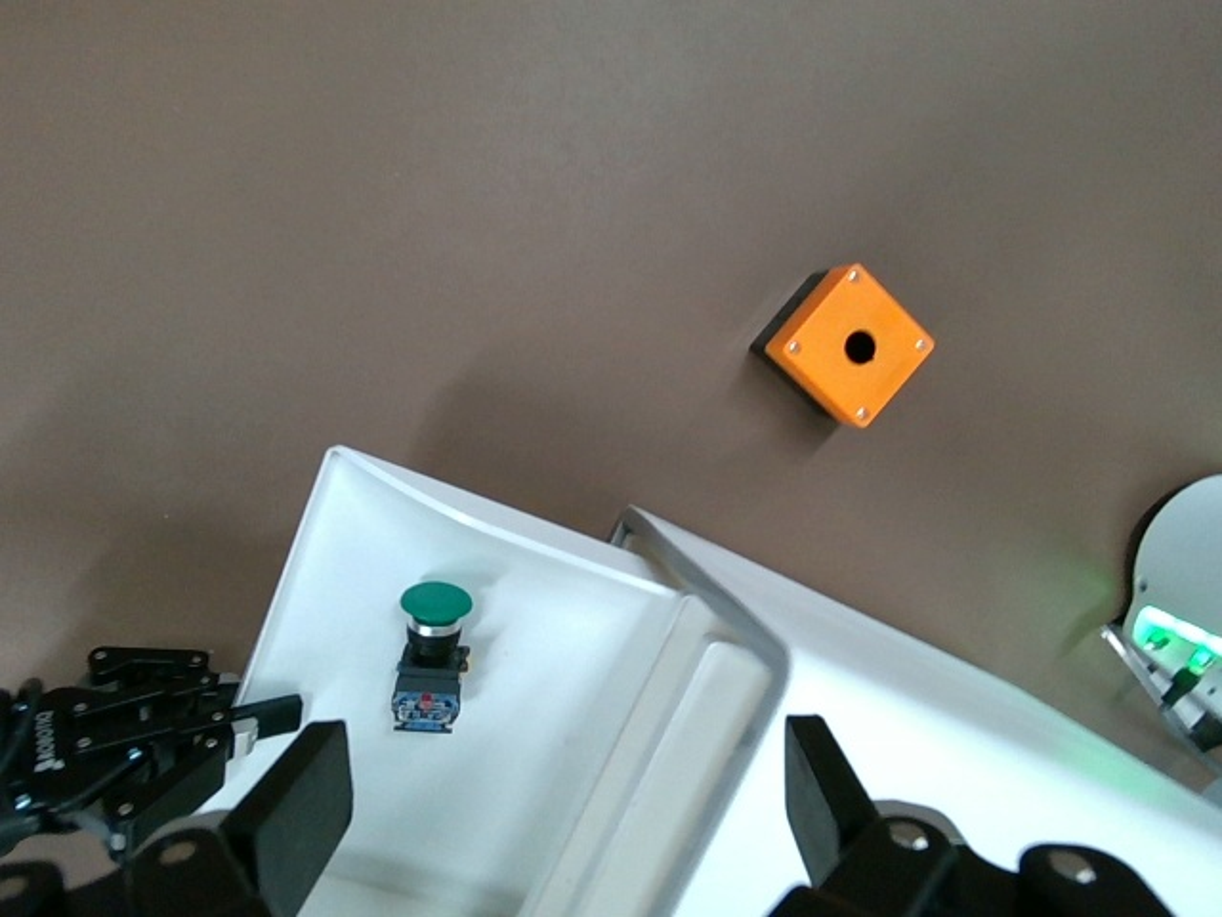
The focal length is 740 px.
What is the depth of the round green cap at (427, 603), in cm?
38.6
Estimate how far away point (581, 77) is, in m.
0.469
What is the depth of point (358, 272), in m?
0.468
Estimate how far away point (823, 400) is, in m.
0.474
